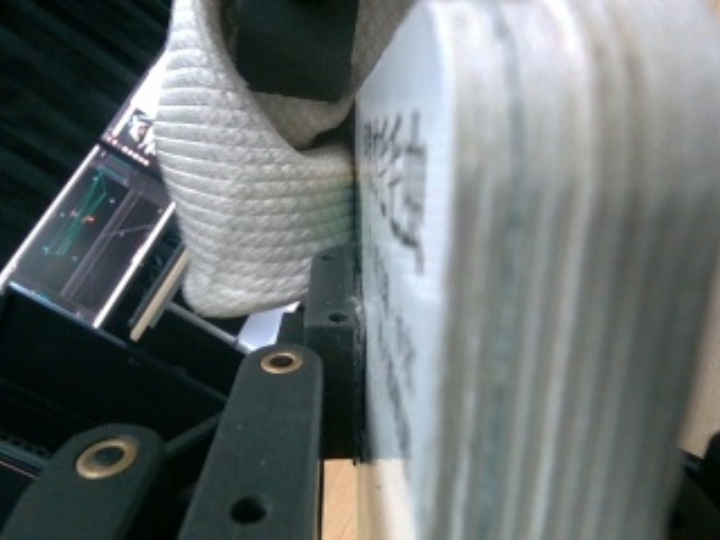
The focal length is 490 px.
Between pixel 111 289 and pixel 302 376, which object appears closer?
pixel 302 376

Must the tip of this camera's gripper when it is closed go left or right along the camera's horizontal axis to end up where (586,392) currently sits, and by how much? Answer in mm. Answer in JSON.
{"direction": "right", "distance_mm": 17}

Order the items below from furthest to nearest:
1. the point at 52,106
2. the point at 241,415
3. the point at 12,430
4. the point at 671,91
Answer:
the point at 52,106, the point at 12,430, the point at 241,415, the point at 671,91

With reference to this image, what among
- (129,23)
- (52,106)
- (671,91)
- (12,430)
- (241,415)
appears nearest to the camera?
(671,91)

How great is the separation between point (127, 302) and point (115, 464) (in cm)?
183.7

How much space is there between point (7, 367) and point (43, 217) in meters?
0.527

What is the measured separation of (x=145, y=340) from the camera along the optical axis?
1.769 m

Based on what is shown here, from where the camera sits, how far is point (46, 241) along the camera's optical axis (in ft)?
5.396

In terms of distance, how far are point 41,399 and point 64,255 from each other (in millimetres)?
511

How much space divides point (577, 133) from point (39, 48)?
236.6cm

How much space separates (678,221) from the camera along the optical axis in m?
0.044

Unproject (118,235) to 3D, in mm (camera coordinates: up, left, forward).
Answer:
(127, 882, 1745)

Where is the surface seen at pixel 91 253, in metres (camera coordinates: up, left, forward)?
(0.060, 0.955, 1.695)

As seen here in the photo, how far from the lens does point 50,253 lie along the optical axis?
1640 mm

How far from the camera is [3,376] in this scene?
1.616 m

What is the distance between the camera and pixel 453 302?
0.154 feet

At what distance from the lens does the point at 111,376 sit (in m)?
1.608

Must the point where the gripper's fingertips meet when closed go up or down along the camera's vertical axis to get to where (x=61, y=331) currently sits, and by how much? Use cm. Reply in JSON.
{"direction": "down", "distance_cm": 19.0}

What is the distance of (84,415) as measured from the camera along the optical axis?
1701 mm

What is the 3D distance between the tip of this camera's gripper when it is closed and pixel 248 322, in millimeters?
1865

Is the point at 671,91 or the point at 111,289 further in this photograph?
the point at 111,289

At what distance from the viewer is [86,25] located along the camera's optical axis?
192.3 cm

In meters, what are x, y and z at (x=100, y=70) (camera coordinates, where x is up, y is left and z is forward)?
(0.801, 1.046, 1.918)

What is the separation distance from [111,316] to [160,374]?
28.7cm

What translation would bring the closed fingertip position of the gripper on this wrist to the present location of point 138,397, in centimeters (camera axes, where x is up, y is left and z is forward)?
(-43.4, 77.5, 154.8)

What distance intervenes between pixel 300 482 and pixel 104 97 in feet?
7.281

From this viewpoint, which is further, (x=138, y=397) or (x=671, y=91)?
(x=138, y=397)
